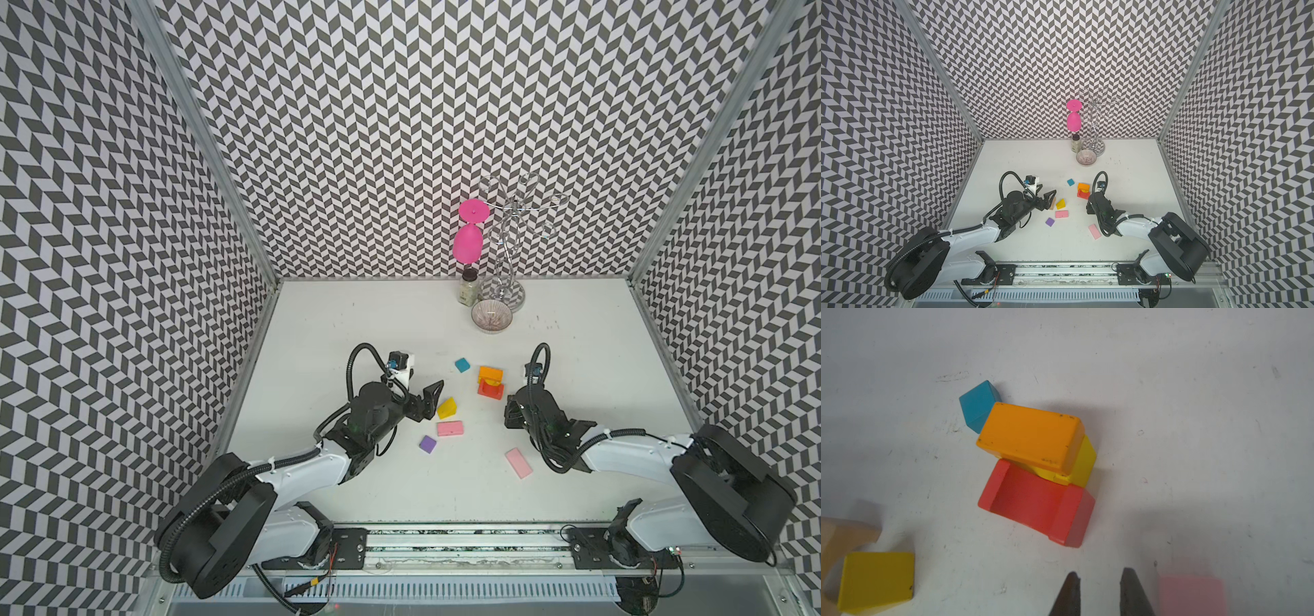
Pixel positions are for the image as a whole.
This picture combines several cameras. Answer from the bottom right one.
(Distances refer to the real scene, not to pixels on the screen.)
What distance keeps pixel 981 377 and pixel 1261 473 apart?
0.764 ft

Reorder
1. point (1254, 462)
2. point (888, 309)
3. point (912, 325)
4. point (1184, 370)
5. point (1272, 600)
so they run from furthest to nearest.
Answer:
point (888, 309)
point (912, 325)
point (1184, 370)
point (1254, 462)
point (1272, 600)

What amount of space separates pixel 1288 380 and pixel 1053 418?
15.3cm

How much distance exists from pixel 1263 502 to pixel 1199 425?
0.182 feet

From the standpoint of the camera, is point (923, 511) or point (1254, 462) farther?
point (923, 511)

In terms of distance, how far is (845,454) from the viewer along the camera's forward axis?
24.5 centimetres

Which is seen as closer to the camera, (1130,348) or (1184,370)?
(1184,370)

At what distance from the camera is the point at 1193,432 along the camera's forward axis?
0.458 ft

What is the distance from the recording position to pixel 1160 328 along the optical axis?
0.177 m

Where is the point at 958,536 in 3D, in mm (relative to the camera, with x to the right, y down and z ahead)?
(-75, 50, 171)

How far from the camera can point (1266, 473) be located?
4.65 inches

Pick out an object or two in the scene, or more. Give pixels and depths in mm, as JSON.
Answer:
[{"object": "yellow block", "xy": [1084, 460], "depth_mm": 141}]

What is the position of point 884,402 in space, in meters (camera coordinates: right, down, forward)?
(-0.185, -0.057, 0.256)

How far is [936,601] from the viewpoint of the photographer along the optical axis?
160 mm

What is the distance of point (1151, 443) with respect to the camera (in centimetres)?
14.7

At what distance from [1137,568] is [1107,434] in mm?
82

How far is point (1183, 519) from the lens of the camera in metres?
0.125

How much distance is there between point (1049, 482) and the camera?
146 mm
